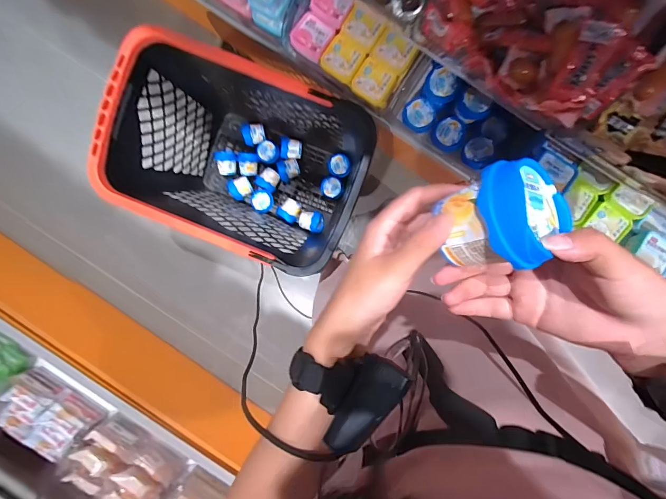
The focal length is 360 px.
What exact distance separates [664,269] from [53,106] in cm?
192.3

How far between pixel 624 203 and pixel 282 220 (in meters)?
0.868

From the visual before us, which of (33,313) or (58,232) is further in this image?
(58,232)

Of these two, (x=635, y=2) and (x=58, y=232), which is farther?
(x=58, y=232)

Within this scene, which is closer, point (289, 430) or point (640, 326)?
point (640, 326)

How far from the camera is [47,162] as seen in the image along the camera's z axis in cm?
137.8

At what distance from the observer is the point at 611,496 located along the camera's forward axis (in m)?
0.254

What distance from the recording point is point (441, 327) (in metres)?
0.588

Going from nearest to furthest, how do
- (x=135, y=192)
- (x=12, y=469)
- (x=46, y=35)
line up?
(x=135, y=192) → (x=12, y=469) → (x=46, y=35)

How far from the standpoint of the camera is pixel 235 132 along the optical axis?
1.187 meters

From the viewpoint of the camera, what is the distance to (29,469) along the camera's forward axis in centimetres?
110.5

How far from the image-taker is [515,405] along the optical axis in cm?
35.5

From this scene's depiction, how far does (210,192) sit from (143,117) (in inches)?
12.63

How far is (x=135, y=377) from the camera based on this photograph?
3.854 ft

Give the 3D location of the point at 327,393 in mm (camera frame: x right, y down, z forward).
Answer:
(-4, 106, 260)

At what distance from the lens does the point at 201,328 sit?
1.361m

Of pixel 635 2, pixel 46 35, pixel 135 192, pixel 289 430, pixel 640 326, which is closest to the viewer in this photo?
pixel 640 326

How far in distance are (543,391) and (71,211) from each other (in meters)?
1.656

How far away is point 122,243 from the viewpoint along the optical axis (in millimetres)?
1496

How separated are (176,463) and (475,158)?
3.506 ft

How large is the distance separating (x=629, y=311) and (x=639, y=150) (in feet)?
1.208

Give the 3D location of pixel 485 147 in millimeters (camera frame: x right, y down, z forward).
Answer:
(312, -210, 730)

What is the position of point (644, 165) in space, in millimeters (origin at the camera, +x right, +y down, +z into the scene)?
(414, -112, 474)
